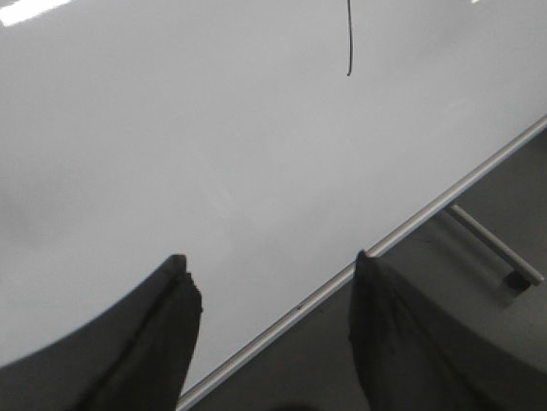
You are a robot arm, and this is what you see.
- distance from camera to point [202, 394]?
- 44.4 cm
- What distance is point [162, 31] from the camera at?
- 34.1 cm
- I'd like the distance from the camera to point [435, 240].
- 124.8 cm
